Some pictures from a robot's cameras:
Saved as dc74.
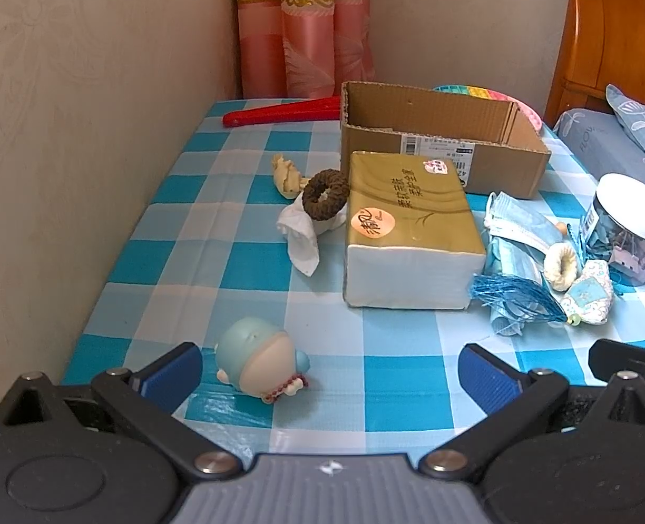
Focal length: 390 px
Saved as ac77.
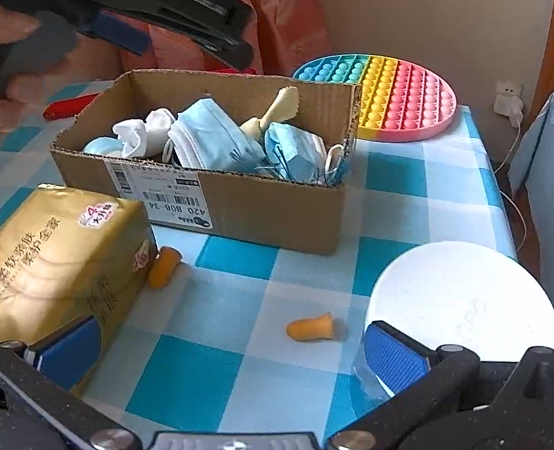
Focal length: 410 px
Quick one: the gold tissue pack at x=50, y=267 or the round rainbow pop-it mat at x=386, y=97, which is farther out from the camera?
the round rainbow pop-it mat
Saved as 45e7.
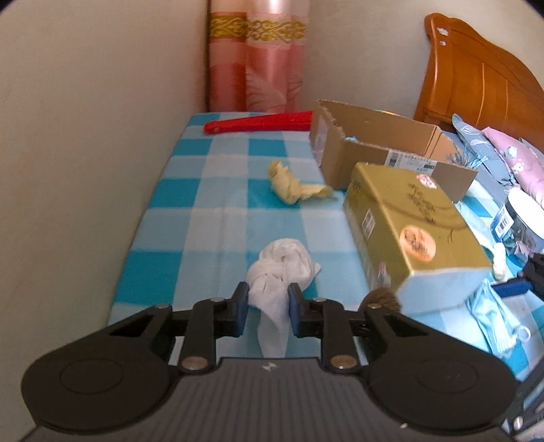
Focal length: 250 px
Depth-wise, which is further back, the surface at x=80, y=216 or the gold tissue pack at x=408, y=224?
the gold tissue pack at x=408, y=224
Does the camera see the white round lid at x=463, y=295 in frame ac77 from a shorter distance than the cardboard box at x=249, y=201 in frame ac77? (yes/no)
yes
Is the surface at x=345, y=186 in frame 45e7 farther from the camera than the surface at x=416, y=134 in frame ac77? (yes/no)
no
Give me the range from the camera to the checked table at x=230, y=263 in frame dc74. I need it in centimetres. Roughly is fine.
33 centimeters
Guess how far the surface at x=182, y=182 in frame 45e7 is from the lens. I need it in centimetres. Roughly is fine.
29 centimeters
